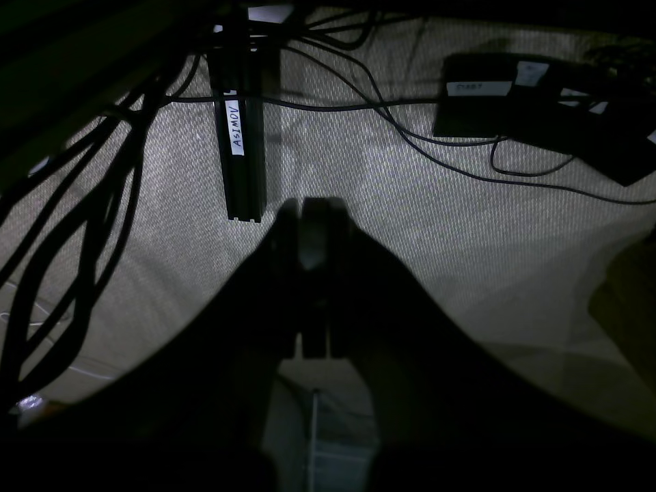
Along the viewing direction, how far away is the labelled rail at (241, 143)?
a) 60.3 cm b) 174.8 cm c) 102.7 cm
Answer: a
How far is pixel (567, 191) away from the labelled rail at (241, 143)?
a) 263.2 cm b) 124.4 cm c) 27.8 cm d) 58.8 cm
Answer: d
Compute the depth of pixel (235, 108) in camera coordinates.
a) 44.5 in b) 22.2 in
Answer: b
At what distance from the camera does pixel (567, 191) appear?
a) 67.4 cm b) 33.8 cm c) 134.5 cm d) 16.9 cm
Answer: a
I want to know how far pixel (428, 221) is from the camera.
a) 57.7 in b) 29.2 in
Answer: b
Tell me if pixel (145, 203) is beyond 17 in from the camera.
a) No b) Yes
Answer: b
